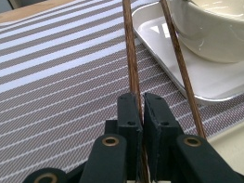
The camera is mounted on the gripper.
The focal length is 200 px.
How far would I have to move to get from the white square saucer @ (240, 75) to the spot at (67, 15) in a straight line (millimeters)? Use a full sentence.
In the real scene, the white square saucer @ (240, 75) and the spot at (67, 15) are separated by 225 millimeters, point to point.
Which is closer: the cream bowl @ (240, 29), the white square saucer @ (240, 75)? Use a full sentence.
In the comparison between the cream bowl @ (240, 29) and the white square saucer @ (240, 75), the closer to the camera is the cream bowl.
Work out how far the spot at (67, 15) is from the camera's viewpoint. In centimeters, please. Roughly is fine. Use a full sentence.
The camera is separated from the spot at (67, 15) by 28 centimeters.
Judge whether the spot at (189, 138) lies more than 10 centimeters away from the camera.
No
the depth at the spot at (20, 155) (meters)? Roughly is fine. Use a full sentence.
The camera is separated from the spot at (20, 155) by 0.16 meters.
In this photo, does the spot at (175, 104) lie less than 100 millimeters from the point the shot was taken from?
No
